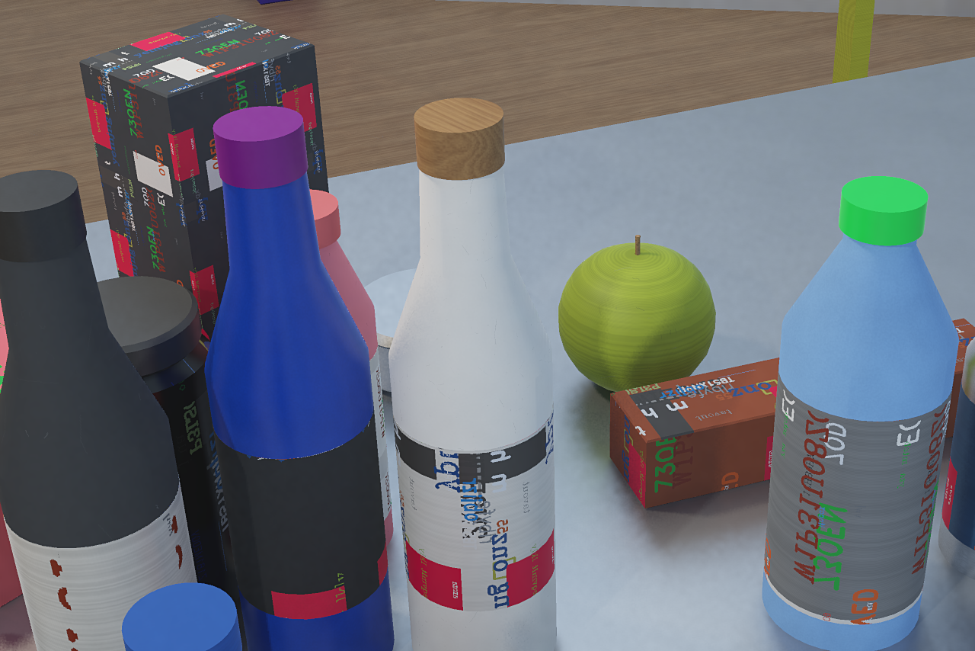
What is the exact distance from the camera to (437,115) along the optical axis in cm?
50.0

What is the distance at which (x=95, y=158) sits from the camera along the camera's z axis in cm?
291.1

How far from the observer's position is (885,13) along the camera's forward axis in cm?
345.7

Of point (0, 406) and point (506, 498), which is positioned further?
point (506, 498)

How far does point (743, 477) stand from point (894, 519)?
132 millimetres

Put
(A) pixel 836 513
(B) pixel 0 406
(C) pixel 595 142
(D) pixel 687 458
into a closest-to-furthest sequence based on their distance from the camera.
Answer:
(B) pixel 0 406, (A) pixel 836 513, (D) pixel 687 458, (C) pixel 595 142

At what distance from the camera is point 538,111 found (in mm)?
3032

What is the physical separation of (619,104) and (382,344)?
2361mm

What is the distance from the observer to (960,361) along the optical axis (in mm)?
714

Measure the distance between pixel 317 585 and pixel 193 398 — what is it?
3.38 inches

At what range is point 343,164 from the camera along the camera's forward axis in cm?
284.4

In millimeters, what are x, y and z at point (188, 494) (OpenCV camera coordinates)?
(-118, 66, 588)

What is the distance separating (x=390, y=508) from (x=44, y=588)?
0.637ft

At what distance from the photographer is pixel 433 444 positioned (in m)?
0.535

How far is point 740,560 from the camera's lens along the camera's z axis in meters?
0.653

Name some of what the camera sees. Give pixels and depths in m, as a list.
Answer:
- bottle [859,430]: 0.547 m

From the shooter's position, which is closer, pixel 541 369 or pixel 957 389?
pixel 541 369

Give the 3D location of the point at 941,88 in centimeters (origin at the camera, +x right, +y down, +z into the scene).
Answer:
(33.6, -17.6, 110.7)
